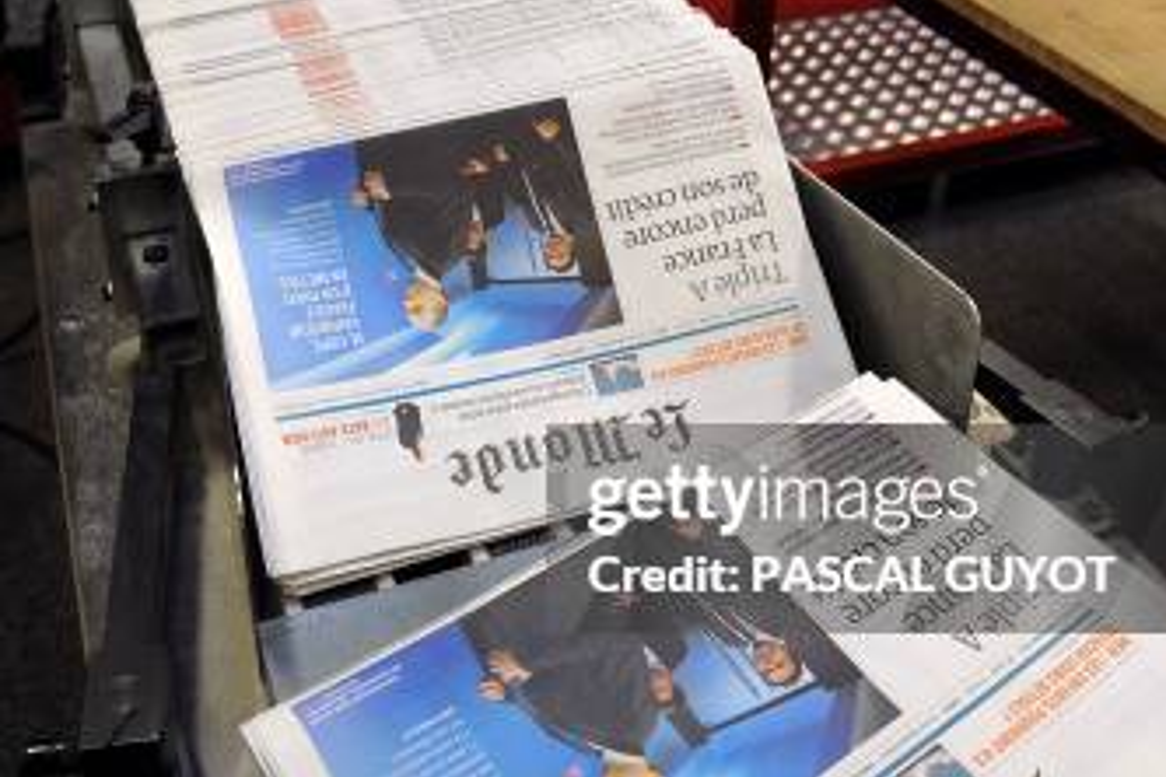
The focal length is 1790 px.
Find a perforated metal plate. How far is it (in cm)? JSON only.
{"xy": [891, 92], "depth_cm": 198.8}
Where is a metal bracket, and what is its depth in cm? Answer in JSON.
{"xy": [141, 537], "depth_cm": 72.4}
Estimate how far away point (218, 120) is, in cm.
79.4
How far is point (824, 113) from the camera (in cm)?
194.2
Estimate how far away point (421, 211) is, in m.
0.780
